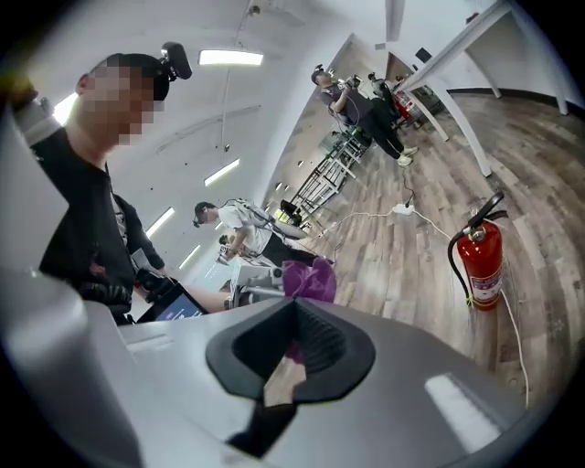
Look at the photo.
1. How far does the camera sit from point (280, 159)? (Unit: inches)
173.1 inches
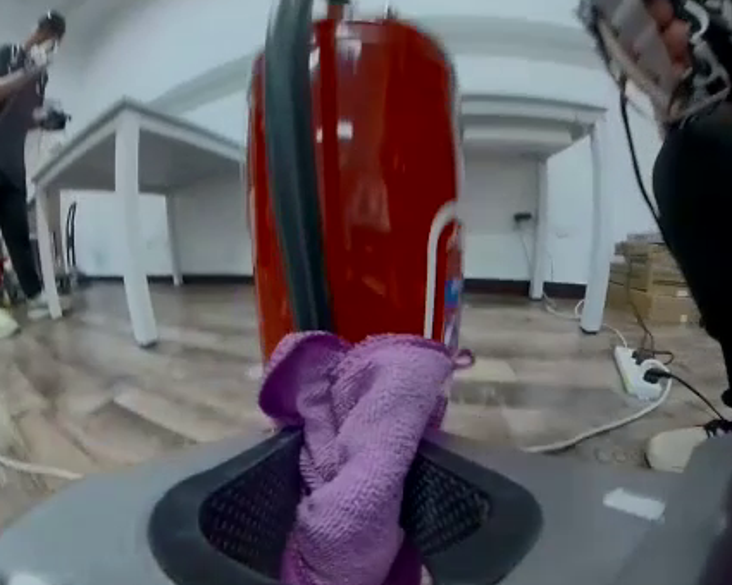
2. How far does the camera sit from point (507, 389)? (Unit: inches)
18.5 inches
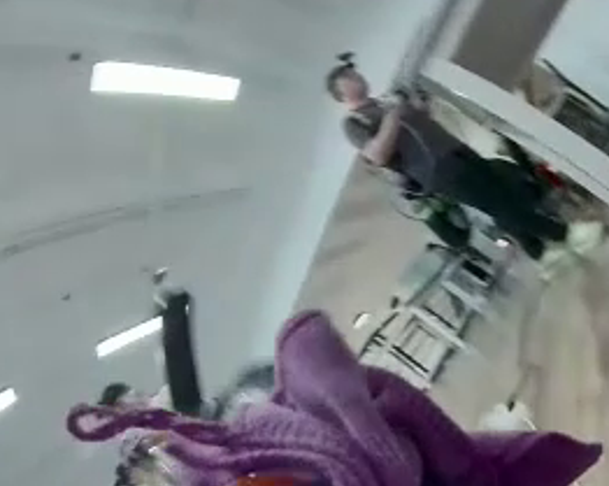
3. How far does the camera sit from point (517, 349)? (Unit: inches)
47.2 inches
